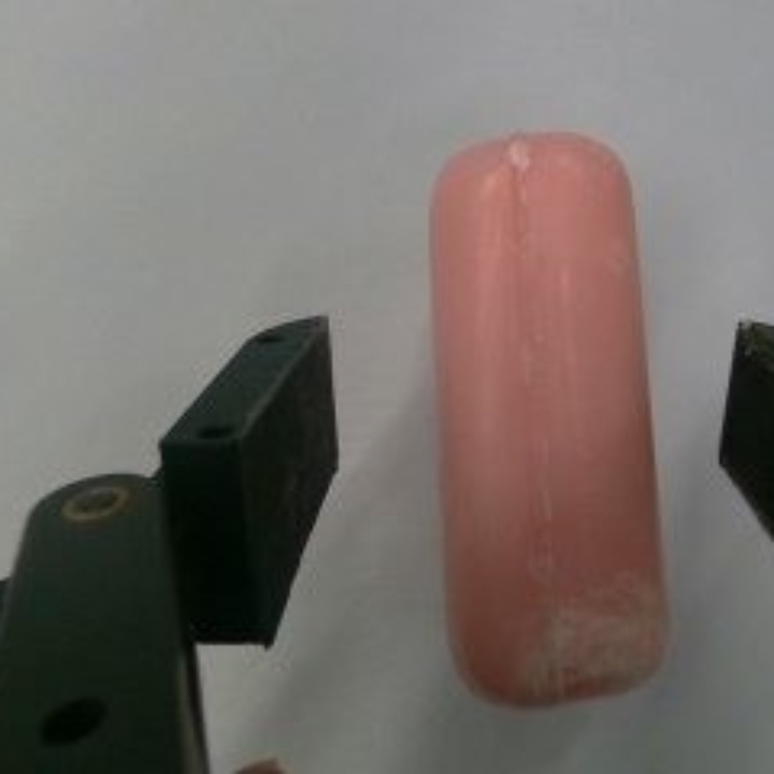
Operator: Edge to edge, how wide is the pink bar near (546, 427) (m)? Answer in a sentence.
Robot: A grasp on the pink bar near (546, 427) requires a jaw opening of about 0.028 meters.
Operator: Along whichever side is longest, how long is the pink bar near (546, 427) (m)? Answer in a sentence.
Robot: At full length, the pink bar near (546, 427) measures close to 0.078 meters.
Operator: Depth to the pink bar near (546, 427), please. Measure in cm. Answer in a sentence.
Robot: The camera is separated from the pink bar near (546, 427) by 9.3 centimeters.
